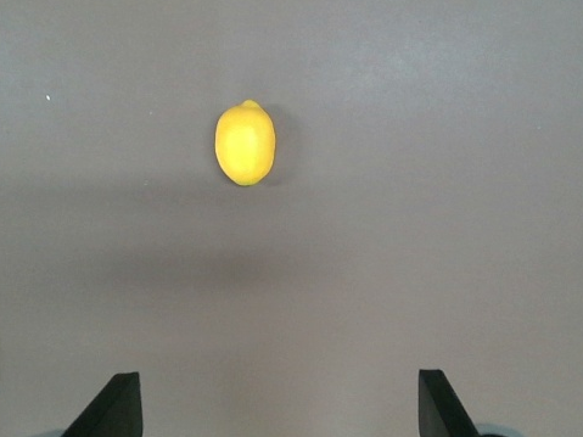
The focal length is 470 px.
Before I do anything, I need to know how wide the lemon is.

6.2 cm

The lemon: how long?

9.0 cm

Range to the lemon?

49.1 cm

